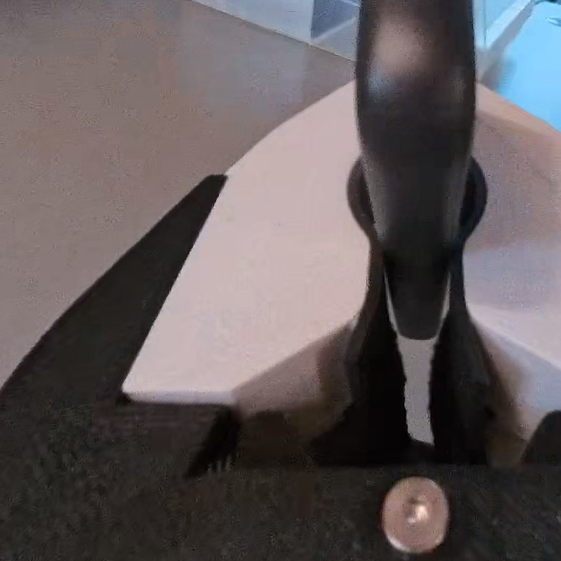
what is distance of the surface at (335, 294) to the camera -> 7.8 centimeters
What is the Euclidean distance between the surface at (144, 294) and the surface at (526, 285)? -> 5.0 centimeters
What is the distance between the camera and the surface at (518, 42)? -> 51.7 centimeters
How far does the camera sit from the surface at (526, 285)? -> 7.2 centimeters
